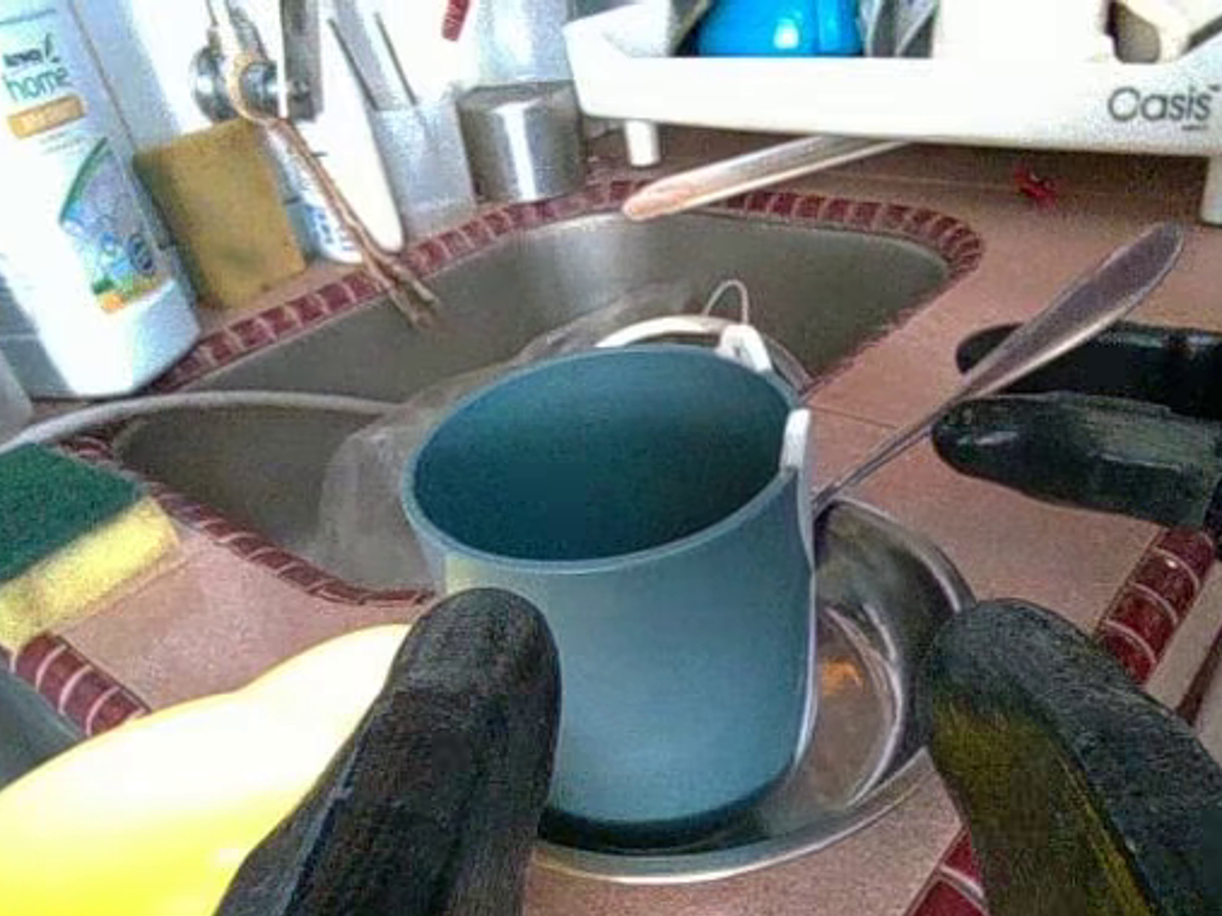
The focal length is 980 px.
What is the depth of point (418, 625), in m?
0.093
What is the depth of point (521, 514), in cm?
23.3
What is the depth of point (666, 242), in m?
0.672
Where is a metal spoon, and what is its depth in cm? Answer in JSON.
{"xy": [1121, 283], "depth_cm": 22.9}
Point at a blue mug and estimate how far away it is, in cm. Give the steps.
Location: (623, 488)
Opposite edges: (558, 361), (762, 795)
Size in pixels = sqrt((762 - 558)^2 + (795 - 361)^2) = 480 px
Actual size: about 11.0 cm
Distance = focal length * actual size / size in pixels = 980 * 11.0 / 480 = 22.5 cm
